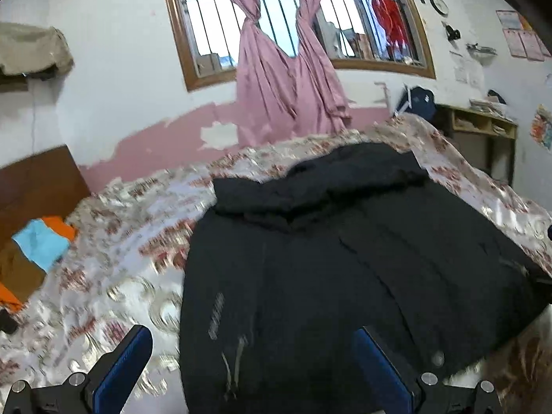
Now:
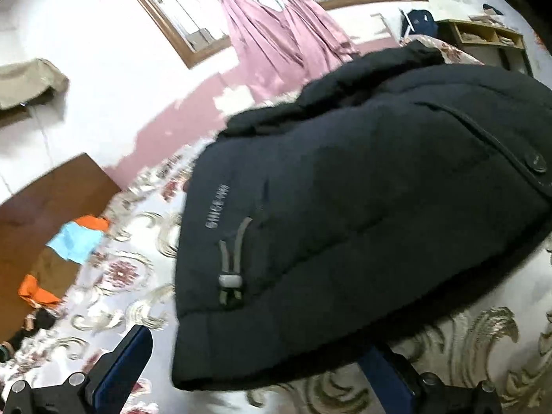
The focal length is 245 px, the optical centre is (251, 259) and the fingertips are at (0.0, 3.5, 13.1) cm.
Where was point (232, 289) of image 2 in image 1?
[232, 392]
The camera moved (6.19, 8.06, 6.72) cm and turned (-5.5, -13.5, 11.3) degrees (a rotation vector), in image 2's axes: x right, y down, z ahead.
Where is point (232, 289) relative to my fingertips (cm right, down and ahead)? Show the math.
Match in image 1: (232, 392)
Lens distortion: significant, but it mostly cancels in the depth
Corrected for the turn = (232, 392) rotated by (5.5, 13.5, -11.3) degrees = (313, 361)
Shift in x = 313 - 232 = 81 px
Pixels from centre = 313 - 251 = 62 px
Depth = (focal length * move right - pixels from centre * move ahead) / shift = (245 * 6.19 - 62 * 6.72) / 81 = (1516.55 - 416.64) / 81 = 1099.91 / 81 = 13.6 cm
Right of the camera = (x - centre x) * depth / focal length = (232 - 251) * 13.6 / 245 = -1.1 cm
Down from the camera = (y - centre y) * depth / focal length = (289 - 259) * 13.6 / 245 = 1.7 cm
Offset = (right, down, depth) - fingertips = (-1.1, 1.7, 13.6) - (0.0, 3.5, 13.1) = (-1.1, -1.8, 0.5) cm
Between the fingers? maybe
